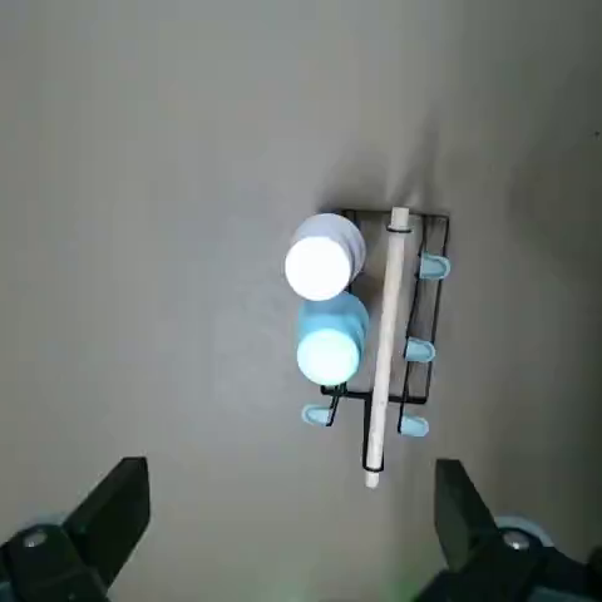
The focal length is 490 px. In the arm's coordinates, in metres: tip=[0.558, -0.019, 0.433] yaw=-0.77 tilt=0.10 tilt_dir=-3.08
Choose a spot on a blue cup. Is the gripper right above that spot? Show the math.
Blue cup: at (329, 349)
Spot straight below the gripper: (339, 294)
Offset right in the image ≈ -0.006 m
Offset up in the image ≈ -0.040 m
Image right, in the arm's axes = (cos(yaw), sin(yaw)) = (cos(-0.77), sin(-0.77)) = (0.718, -0.696)
Image up, in the arm's axes = (-sin(yaw), cos(yaw)) = (0.696, 0.718)
Move = offset right × image right + offset up × image up = -0.006 × (0.718, -0.696) + (-0.040) × (0.696, 0.718) = (-0.032, -0.025) m
Target = tip + move = (0.558, -0.019) + (-0.032, -0.025) = (0.526, -0.044) m
Length of the move = √((-0.032)² + (-0.025)²) = 0.041 m
Lined up (within 0.02 m)? 0.041 ≥ 0.02, so no
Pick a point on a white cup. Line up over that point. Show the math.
White cup: at (324, 264)
Spot straight below the gripper: (339, 294)
Offset right in the image ≈ -0.011 m
Offset up in the image ≈ 0.036 m
Image right, in the arm's axes = (cos(yaw), sin(yaw)) = (cos(-0.77), sin(-0.77)) = (0.718, -0.696)
Image up, in the arm's axes = (-sin(yaw), cos(yaw)) = (0.696, 0.718)
Move = offset right × image right + offset up × image up = -0.011 × (0.718, -0.696) + 0.036 × (0.696, 0.718) = (0.017, 0.034) m
Target = tip + move = (0.558, -0.019) + (0.017, 0.034) = (0.575, 0.015) m
Length of the move = √(0.017² + 0.034²) = 0.038 m
Lined up before the move (within 0.02 m)? 0.038 ≥ 0.02, so no
